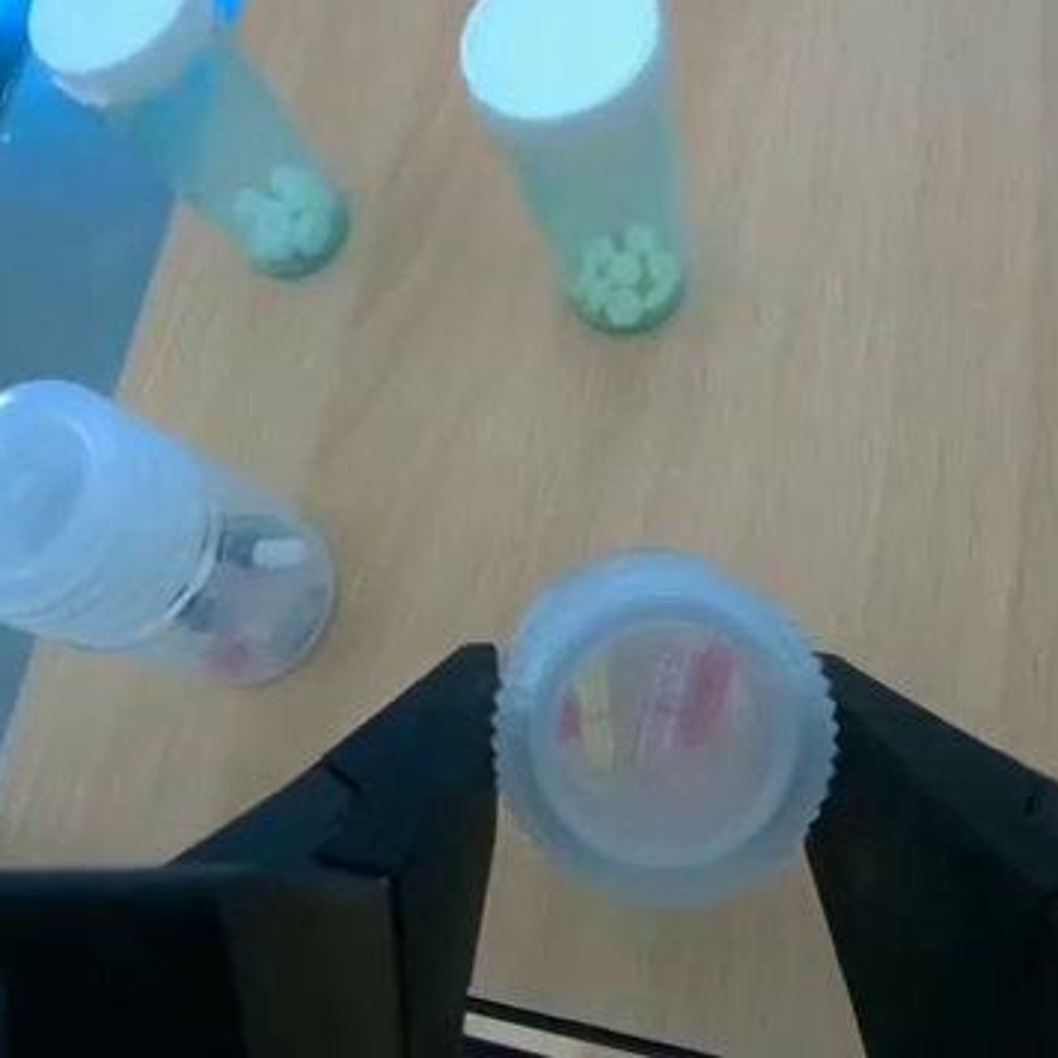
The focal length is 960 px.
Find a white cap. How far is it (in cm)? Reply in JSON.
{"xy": [123, 37], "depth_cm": 13.9}
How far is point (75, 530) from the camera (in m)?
0.122
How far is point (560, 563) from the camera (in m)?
0.169
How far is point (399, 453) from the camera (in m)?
0.181
